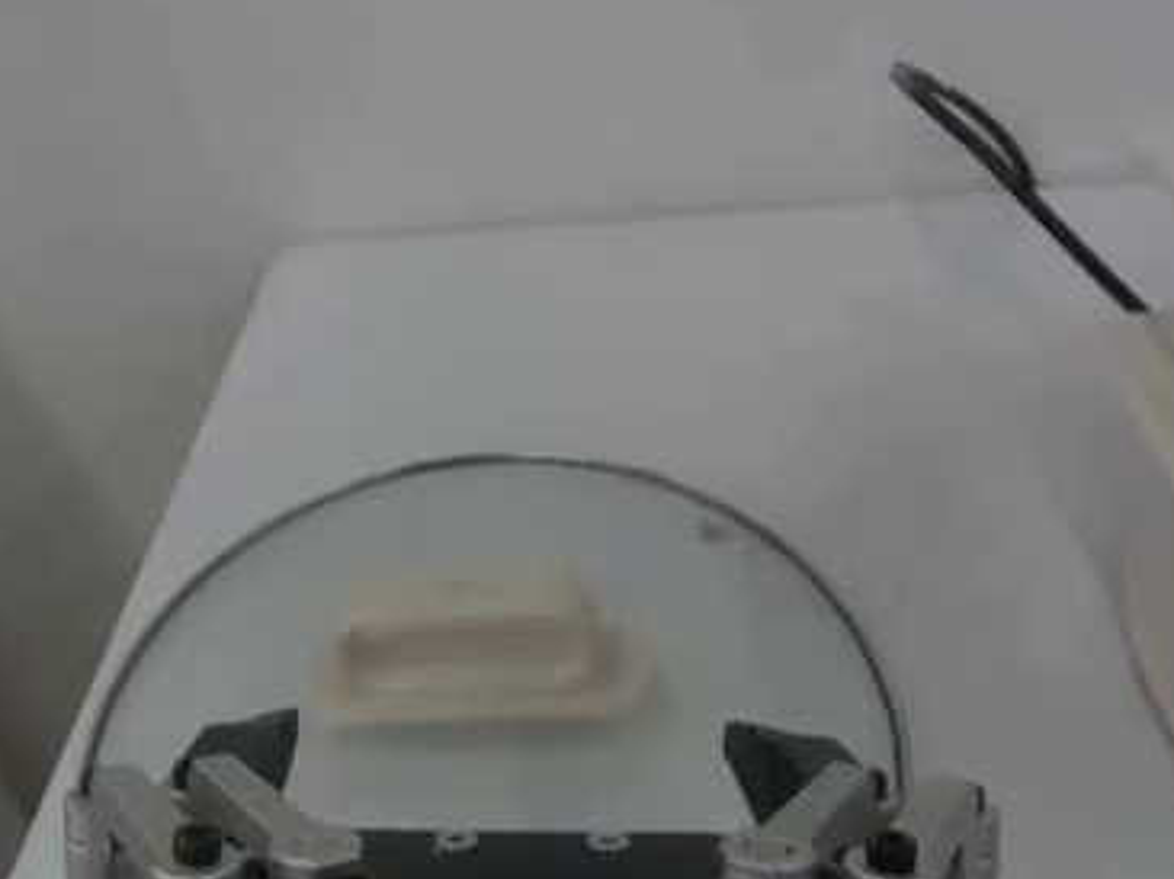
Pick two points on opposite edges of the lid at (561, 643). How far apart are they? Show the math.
Physical size ≈ 26.8 cm
Edge pixels: (139, 643), (864, 643)
Apparent size = 864 − 139 = 725 px
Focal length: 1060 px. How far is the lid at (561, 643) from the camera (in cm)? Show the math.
Depth = focal length × physical size / apparent size = 1060 × 26.8 / 725 = 39.2 cm
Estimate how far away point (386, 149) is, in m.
0.60
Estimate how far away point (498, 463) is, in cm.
46.1
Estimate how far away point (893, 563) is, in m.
0.40
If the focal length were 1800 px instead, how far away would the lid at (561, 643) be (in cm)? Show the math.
Depth = focal length × physical size / apparent size = 1800 × 26.8 / 725 = 66.5 cm
